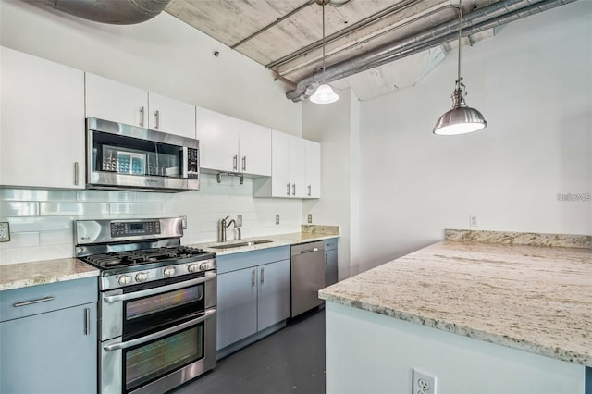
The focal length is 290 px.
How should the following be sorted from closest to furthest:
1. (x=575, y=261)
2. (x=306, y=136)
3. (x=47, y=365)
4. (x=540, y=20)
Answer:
(x=47, y=365), (x=575, y=261), (x=540, y=20), (x=306, y=136)

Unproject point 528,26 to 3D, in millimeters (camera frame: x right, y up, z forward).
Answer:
(2279, 1672, 2799)

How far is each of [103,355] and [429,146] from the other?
138 inches

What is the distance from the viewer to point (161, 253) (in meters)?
2.16

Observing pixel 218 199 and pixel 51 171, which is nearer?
pixel 51 171

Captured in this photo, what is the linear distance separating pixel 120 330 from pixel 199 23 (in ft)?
9.07

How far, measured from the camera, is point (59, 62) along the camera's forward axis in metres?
2.08

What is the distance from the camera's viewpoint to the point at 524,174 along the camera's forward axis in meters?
2.79

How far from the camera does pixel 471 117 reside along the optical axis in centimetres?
182

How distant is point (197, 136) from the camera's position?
2529 millimetres

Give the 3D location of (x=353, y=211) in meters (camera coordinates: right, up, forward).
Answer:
(0.76, -0.19, 3.74)

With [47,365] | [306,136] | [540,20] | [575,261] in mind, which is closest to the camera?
[47,365]

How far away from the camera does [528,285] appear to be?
4.35ft

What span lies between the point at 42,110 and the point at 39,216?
0.72 m

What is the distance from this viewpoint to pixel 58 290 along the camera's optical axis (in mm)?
1557

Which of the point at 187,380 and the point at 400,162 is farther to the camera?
the point at 400,162

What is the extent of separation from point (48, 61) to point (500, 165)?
3821mm

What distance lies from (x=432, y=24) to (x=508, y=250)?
7.09 ft

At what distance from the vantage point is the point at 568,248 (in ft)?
8.32

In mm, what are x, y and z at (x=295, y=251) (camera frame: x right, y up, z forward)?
(-5, -593, 3131)

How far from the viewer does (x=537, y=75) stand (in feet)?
9.04

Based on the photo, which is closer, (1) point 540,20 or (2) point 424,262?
(2) point 424,262

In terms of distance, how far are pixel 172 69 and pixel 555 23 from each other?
365 cm
